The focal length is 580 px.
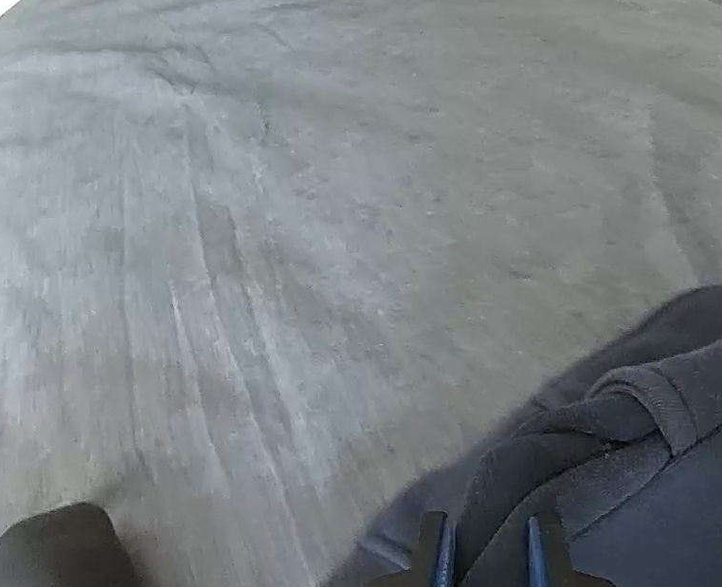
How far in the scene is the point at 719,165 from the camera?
0.259 meters

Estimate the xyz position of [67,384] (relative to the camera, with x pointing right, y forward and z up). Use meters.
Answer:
(-0.171, 0.304, -0.044)

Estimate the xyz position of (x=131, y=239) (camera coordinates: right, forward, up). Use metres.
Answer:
(-0.147, 0.353, 0.038)

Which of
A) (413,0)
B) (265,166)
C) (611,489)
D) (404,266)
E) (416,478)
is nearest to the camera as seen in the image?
(611,489)

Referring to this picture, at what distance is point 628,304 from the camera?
0.230m

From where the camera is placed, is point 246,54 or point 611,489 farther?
point 246,54

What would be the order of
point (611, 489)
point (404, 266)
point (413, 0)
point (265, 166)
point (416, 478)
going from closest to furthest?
point (611, 489)
point (416, 478)
point (404, 266)
point (265, 166)
point (413, 0)

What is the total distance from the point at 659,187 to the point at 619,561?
0.196 metres

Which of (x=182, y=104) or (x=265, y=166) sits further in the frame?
(x=182, y=104)

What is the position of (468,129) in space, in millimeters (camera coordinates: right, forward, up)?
(57, 319, 94)

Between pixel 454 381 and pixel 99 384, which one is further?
pixel 99 384

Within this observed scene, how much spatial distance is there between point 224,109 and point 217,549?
299 millimetres

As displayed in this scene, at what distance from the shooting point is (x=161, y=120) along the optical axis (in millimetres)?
426

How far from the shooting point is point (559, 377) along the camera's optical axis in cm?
21.9

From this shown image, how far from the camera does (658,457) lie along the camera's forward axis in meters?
0.134

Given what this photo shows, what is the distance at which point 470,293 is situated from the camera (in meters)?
0.257

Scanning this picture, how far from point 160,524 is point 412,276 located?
16.2 cm

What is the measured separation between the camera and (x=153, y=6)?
1.968 feet

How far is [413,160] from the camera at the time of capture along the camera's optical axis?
1.034ft

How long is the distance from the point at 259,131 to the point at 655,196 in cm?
24.6

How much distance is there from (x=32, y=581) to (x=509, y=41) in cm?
39.8

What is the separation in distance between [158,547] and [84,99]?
45.2 centimetres

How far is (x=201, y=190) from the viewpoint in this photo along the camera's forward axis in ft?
1.169
